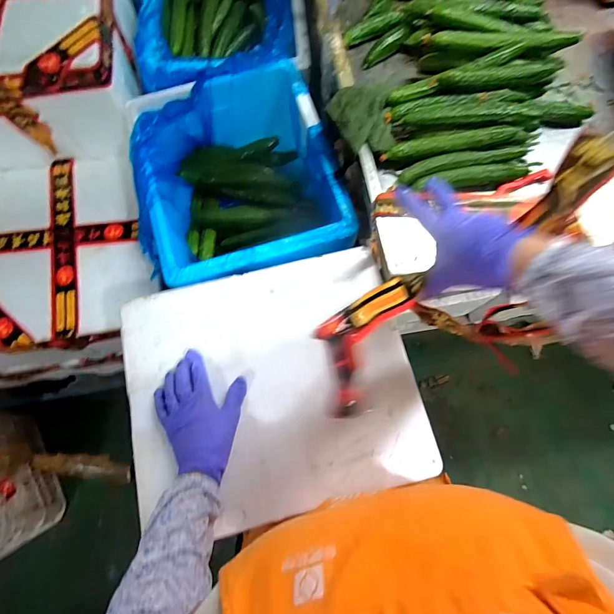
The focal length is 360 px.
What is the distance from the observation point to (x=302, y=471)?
20.30 inches

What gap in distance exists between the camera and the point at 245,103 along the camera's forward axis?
2.702 ft

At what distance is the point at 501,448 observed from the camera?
1.29 m

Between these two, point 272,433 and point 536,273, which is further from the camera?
point 272,433

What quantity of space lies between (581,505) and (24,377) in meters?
1.88

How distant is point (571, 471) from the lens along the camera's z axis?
48.99 inches

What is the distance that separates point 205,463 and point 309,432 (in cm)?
15.3

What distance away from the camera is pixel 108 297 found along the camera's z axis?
81.0 centimetres

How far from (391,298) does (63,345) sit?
755 millimetres

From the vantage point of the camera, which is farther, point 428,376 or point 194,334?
point 428,376

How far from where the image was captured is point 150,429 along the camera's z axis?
0.55 metres

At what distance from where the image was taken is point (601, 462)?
4.048 feet

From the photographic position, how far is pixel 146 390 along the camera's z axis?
1.833 feet

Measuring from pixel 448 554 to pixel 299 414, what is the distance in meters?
0.35

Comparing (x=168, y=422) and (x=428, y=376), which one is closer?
(x=168, y=422)

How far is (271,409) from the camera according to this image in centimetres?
54.2

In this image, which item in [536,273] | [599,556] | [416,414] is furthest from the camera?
[416,414]

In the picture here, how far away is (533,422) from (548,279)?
1266mm

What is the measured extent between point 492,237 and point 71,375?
134.3cm

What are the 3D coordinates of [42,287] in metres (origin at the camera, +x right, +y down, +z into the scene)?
(-0.587, -0.044, 0.789)

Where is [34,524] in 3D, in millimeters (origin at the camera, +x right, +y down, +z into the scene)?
(-864, 689, 1125)

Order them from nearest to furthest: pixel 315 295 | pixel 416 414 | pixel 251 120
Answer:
1. pixel 416 414
2. pixel 315 295
3. pixel 251 120

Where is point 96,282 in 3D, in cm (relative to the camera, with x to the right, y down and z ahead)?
(-47.7, -5.6, 80.5)
